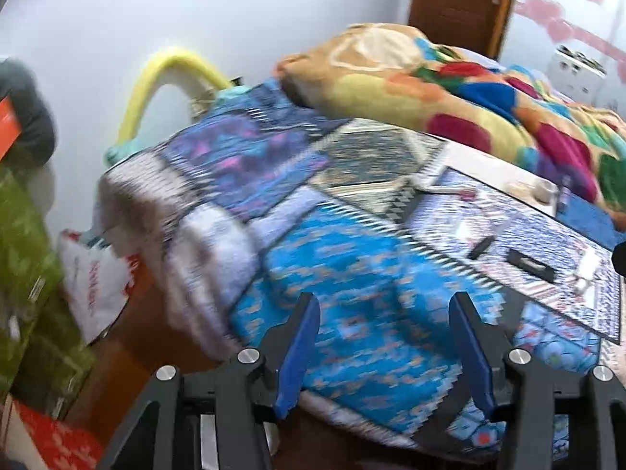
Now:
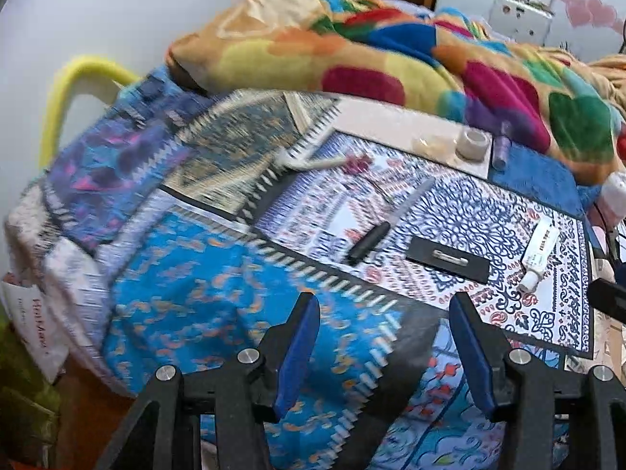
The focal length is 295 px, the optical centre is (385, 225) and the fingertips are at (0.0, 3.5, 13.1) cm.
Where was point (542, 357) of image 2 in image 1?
[586, 337]
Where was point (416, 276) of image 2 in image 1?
[510, 272]
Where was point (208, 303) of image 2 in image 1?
[368, 274]
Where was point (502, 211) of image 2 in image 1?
[563, 240]
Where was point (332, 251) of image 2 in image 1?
[457, 250]
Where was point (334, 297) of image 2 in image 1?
[461, 278]
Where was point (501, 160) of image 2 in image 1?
[563, 205]
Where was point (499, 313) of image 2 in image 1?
[561, 303]
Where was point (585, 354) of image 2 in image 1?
[615, 341]
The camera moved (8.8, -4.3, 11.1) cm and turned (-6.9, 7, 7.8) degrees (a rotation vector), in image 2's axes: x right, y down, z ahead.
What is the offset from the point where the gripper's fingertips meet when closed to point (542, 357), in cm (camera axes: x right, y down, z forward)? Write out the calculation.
In image 1: (586, 337)
Lens distortion: significant, but it mostly cancels in the depth
Without the rotation = (586, 337) rotated by (6.9, -7, -7.8) degrees = (541, 269)
Parallax in y = 269 − 357 = -88 px
Pixels from centre = 269 − 225 = 44 px
Depth = (focal length × move down − pixels from centre × move ahead) / parallax = (295 × (-4.3) − 44 × 11.1) / (-88) = (-1268.5 − 488.4) / (-88) = -1756.9 / (-88) = 20.0 cm
Right of the camera ≈ 13.0 cm
Down from the camera ≈ 10.8 cm
Offset = (right, down, depth) − fingertips = (13.0, 10.8, 20.0) − (0.0, 3.5, 13.1) = (13.0, 7.3, 6.9) cm
Between the fingers? no
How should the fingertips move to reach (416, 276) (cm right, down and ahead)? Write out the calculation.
In image 1: (510, 272)
Lens distortion: too large to triangulate
Depth ≈ 23.7 cm
Right of the camera = (x − centre x) × depth / focal length = (416 − 385) × 23.7 / 295 = 2.5 cm
Down from the camera = (y − centre y) × depth / focal length = (276 − 225) × 23.7 / 295 = 4.1 cm
Offset = (right, down, depth) − fingertips = (2.5, 4.1, 23.7) − (0.0, 3.5, 13.1) = (2.5, 0.6, 10.6) cm
Between the fingers? no
